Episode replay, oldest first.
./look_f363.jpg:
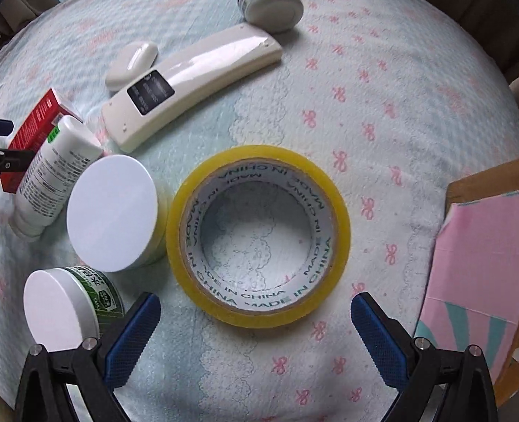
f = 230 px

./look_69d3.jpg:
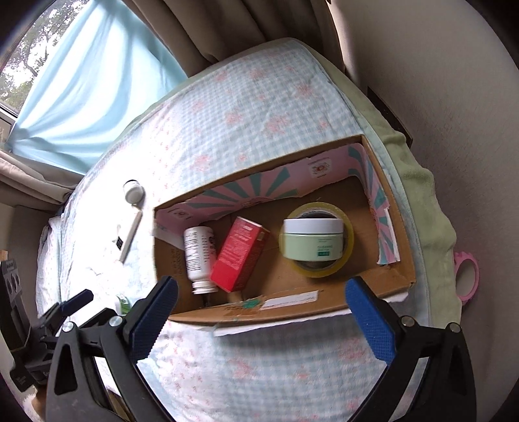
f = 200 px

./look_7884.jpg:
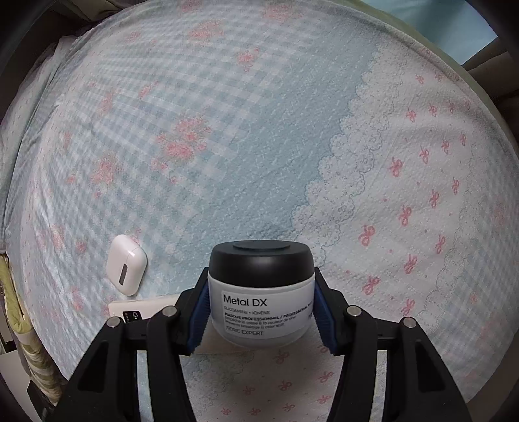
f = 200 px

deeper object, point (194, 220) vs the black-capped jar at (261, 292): point (194, 220)
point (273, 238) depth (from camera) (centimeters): 14.0
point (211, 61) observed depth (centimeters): 14.3
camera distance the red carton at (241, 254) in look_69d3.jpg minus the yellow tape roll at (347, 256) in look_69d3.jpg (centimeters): 5.6
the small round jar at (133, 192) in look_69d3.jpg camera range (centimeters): 42.9
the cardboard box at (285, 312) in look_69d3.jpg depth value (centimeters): 18.2
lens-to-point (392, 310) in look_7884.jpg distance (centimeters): 12.4
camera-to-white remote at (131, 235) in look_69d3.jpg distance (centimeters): 43.9
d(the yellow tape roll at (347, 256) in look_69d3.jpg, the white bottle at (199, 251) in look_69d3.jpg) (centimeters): 21.1
